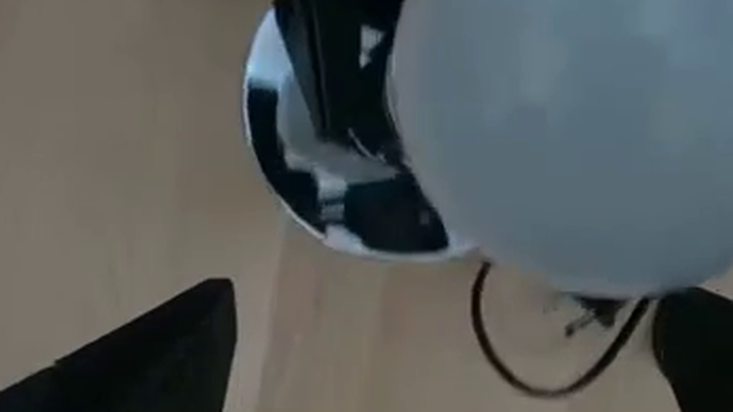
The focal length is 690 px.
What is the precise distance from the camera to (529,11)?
74 mm

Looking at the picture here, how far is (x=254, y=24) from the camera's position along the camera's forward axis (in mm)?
264

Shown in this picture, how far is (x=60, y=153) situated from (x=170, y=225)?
4.9 cm

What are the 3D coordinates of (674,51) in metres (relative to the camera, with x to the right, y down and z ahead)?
(0.034, -0.017, 0.073)

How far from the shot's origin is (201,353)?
0.302ft

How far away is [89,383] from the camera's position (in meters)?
0.072

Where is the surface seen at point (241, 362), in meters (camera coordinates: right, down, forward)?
(-0.050, 0.063, 0.281)

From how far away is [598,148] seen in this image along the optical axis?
7.7 cm

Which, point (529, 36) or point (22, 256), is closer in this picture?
point (529, 36)

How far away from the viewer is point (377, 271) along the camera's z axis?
280 millimetres

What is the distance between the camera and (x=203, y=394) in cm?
9.4

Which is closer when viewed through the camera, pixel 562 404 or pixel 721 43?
pixel 721 43

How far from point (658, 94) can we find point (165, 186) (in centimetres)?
22.5

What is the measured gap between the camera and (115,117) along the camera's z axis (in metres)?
0.265

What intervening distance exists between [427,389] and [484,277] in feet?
0.172

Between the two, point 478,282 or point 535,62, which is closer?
point 535,62

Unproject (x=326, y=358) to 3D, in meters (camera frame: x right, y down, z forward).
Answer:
(-0.016, 0.062, 0.283)

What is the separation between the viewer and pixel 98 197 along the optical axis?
26.9 cm

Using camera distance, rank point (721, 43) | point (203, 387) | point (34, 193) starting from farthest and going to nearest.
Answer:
point (34, 193) > point (203, 387) > point (721, 43)

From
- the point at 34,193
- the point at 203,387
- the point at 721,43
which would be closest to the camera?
the point at 721,43

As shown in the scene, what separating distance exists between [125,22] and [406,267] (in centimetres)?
14.5

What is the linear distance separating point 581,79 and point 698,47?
0.013 m

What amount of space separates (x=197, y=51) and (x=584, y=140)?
214 millimetres
